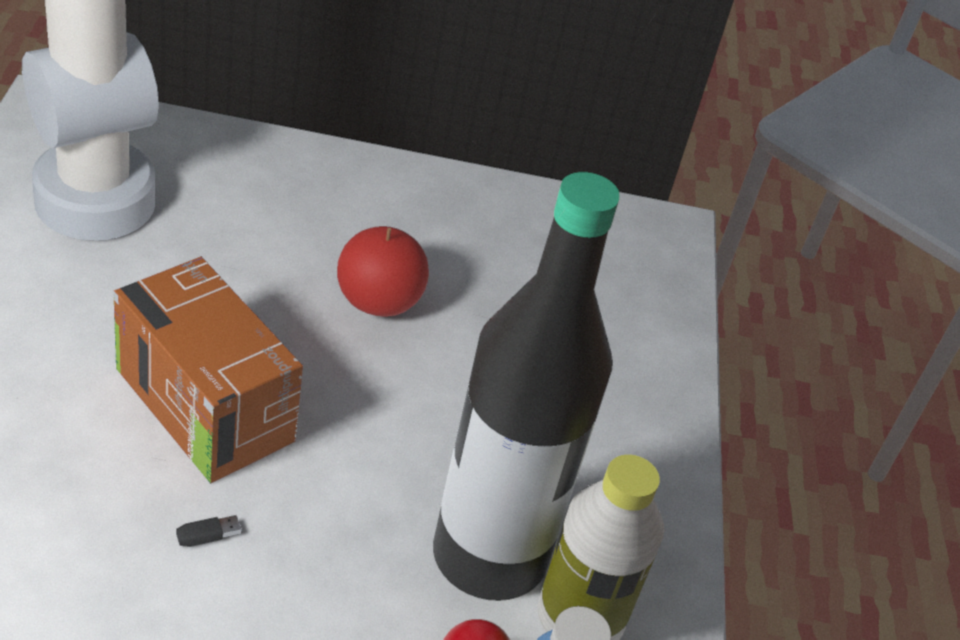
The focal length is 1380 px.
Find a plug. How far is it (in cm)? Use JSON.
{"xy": [207, 530], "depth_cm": 85.6}
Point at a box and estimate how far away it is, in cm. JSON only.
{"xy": [206, 367], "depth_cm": 86.3}
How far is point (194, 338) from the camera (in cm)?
87.9
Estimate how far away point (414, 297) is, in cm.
100.5
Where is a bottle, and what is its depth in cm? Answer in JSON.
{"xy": [530, 408], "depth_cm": 74.1}
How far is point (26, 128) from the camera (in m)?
1.119
